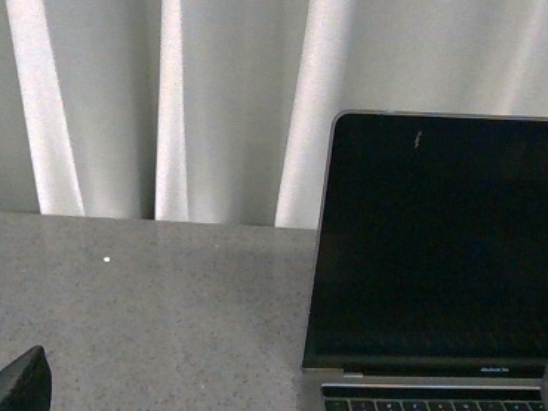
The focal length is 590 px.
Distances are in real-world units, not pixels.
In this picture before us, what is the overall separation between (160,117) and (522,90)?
341 mm

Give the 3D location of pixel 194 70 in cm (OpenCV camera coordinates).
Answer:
(-7.2, -12.2, 53.9)

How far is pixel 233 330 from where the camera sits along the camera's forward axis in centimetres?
48.7

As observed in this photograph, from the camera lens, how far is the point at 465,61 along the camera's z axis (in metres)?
0.598

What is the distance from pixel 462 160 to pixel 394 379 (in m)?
0.176

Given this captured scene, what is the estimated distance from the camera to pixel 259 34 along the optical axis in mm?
573

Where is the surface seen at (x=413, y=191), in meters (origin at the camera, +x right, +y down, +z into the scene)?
(0.087, -0.008, 0.375)

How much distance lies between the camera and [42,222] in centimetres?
61.6

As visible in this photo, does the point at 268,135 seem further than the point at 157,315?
Yes

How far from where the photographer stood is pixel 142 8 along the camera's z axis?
0.559m

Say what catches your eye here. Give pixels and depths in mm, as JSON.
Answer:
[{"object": "pleated white curtain", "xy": [59, 30], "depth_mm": 515}]

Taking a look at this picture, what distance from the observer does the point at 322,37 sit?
1.741 ft

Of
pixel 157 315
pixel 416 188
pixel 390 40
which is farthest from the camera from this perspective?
pixel 390 40

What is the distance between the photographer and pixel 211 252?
1.931ft

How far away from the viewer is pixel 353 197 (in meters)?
0.374

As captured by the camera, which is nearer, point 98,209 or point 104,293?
point 104,293

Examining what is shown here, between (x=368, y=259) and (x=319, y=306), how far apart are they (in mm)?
49

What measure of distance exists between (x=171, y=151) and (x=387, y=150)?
0.284 meters
